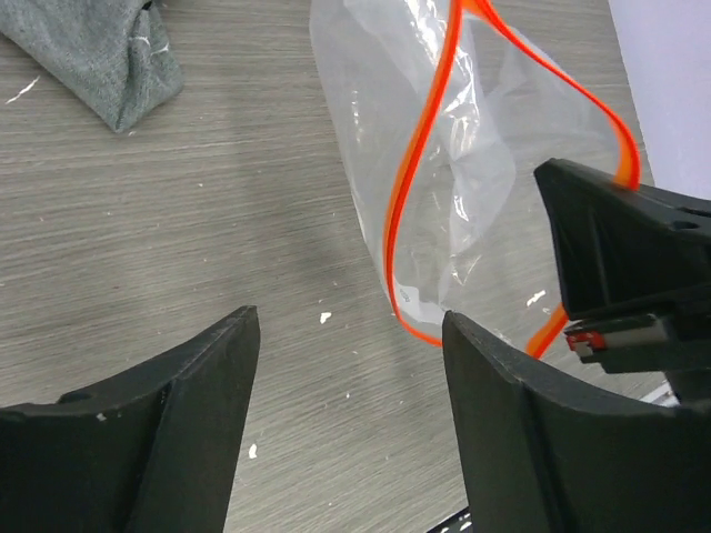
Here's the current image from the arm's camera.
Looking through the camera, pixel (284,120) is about 13 in away.
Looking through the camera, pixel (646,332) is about 7 in away.
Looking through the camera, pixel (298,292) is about 13 in away.
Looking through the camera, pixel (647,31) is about 23 in away.
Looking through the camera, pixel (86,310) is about 10 in away.
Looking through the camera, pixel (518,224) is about 18 in away.
